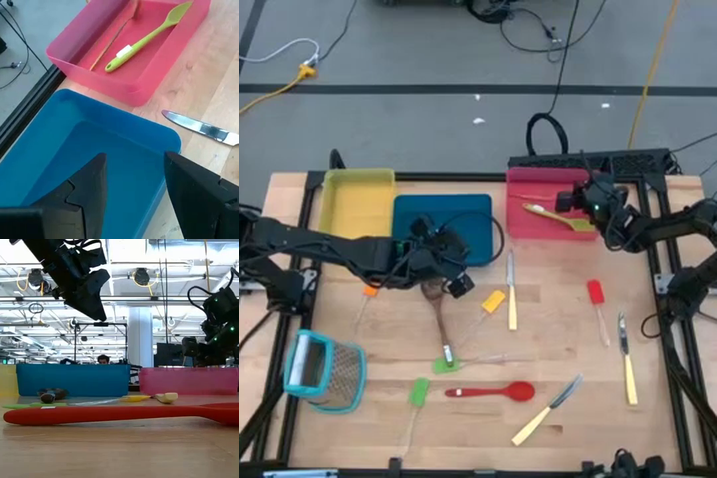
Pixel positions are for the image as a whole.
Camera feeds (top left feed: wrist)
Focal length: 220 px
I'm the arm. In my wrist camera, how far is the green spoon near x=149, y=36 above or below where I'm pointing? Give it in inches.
up 2.7 inches
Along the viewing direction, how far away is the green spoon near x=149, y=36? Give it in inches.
14.5 inches
